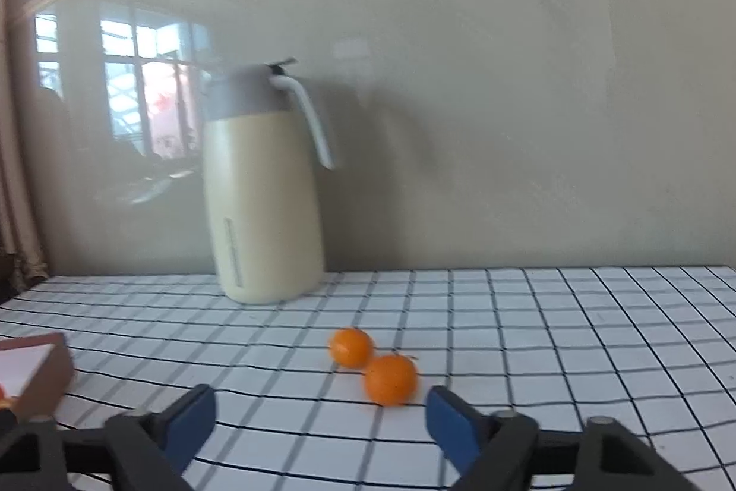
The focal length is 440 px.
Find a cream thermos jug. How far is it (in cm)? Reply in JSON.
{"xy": [258, 159], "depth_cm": 45.9}
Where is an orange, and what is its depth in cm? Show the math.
Position in the image: (390, 378)
Edge pixels: (363, 379), (417, 379)
Apparent size = 417 - 363 = 54 px
Physical size: about 3.7 cm
Distance from the camera = focal length * physical size / apparent size = 440 * 3.7 / 54 = 30.1 cm
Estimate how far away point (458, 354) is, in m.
0.36
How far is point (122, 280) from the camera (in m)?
0.66
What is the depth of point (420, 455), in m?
0.25
